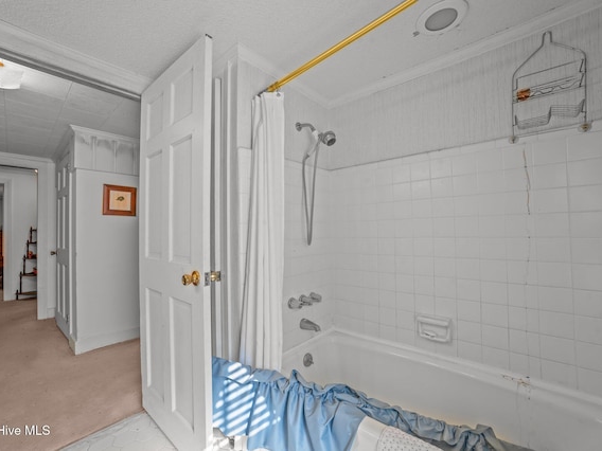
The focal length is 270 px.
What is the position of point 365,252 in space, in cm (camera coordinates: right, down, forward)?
(45, 19, 195)

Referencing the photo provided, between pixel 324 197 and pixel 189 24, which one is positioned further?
pixel 324 197

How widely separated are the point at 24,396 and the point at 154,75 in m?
2.28

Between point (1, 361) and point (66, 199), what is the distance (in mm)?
1508

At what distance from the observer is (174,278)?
132 centimetres

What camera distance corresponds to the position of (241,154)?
1.50 metres

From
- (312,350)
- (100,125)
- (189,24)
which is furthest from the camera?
(100,125)

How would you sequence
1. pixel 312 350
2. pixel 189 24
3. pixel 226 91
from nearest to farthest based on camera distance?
pixel 189 24
pixel 226 91
pixel 312 350

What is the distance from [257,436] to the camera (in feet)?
3.87

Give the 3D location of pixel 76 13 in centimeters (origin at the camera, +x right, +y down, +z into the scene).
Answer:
(-98, -93, 116)

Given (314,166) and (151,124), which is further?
(314,166)

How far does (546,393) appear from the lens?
1285 millimetres

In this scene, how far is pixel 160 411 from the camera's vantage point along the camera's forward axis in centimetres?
145

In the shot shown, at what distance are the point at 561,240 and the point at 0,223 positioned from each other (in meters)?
10.8

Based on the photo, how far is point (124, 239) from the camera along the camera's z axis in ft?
9.11

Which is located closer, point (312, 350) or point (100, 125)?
point (312, 350)

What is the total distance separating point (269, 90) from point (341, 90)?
2.28 feet

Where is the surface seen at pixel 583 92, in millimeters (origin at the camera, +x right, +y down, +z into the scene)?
(1283, -606, 1289)

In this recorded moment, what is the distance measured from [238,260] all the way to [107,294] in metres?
2.02

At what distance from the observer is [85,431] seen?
148 centimetres

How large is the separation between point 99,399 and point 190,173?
1.69 meters

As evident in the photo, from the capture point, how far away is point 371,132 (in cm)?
194

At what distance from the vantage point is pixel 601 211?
125cm
